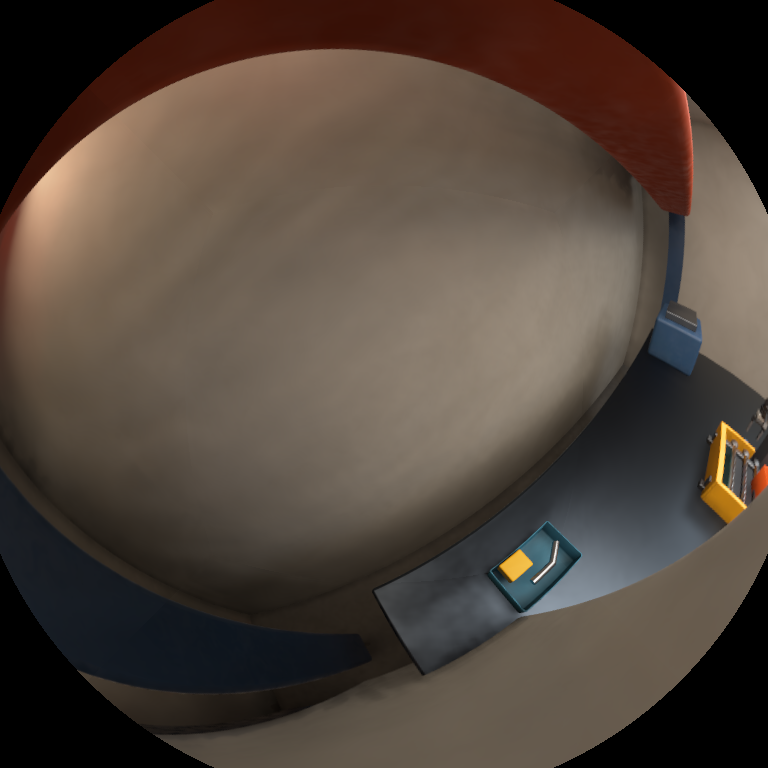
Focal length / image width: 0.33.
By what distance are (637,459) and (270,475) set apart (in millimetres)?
1075

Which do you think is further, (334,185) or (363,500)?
(363,500)

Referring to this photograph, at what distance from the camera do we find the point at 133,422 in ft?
1.114

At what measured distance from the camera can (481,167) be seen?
42.0 cm

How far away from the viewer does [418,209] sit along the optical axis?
424 mm

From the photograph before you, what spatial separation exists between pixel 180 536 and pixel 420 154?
3.885 ft

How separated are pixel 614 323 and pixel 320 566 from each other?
2337mm

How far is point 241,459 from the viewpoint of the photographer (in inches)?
19.70

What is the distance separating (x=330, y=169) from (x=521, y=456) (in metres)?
1.481

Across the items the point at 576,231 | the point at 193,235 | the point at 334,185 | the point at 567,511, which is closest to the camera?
the point at 193,235

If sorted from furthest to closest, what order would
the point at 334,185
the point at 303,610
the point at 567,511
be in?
the point at 303,610, the point at 567,511, the point at 334,185

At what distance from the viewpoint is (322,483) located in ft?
2.111

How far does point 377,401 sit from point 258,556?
0.728 metres

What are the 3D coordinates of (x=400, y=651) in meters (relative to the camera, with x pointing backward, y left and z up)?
(-0.734, -0.080, -1.304)

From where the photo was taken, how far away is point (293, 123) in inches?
9.73

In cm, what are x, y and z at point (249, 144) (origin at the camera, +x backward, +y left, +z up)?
(-23.9, 22.2, 39.6)

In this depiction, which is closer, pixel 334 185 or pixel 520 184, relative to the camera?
pixel 334 185

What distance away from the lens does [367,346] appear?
0.521 m

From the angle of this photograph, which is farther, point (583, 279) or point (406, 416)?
point (583, 279)

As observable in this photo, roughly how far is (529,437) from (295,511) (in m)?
1.155

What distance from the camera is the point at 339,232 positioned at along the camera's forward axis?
1.277 ft

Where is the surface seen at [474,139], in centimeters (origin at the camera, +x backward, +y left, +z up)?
(-37.5, -21.7, 58.5)

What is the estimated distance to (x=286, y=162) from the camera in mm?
286
